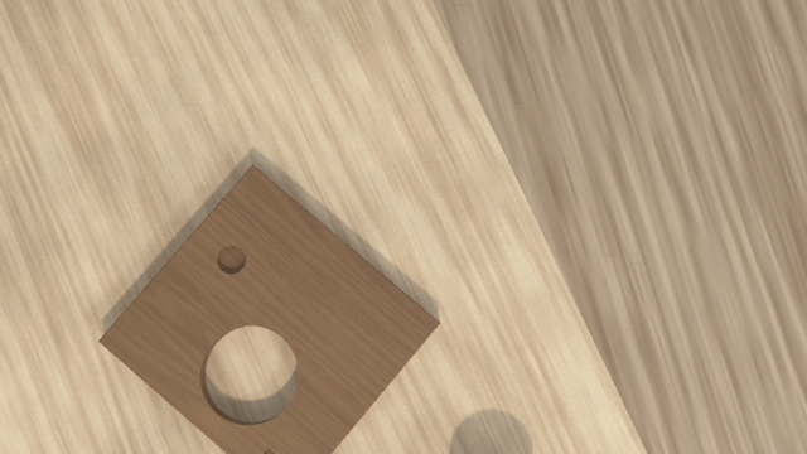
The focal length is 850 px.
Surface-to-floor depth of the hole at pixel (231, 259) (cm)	0.3 cm
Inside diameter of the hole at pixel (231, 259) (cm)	1.2 cm
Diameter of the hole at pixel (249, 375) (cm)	4.0 cm
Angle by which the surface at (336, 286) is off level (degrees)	0 degrees
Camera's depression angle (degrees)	84 degrees
